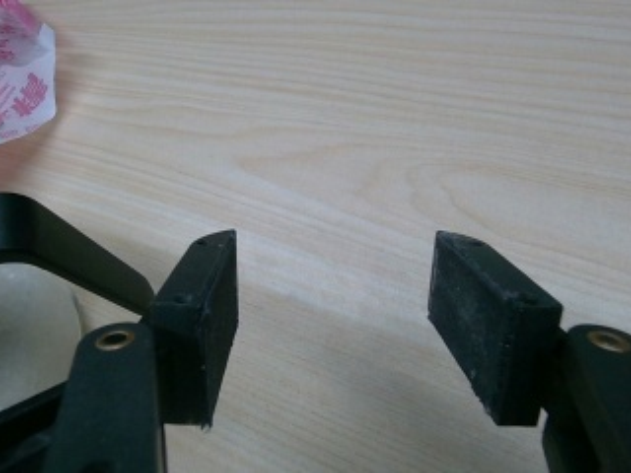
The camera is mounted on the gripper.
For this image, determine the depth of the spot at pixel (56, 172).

About 21.3 cm.

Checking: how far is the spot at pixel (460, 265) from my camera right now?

Depth: 8.9 cm.

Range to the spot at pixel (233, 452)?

Somewhere near 13.0 cm.

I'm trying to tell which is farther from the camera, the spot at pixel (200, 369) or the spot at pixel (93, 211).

That would be the spot at pixel (93, 211).

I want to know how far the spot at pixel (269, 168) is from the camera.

The depth is 19.1 cm.

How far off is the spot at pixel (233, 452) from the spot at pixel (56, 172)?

~16.8 cm

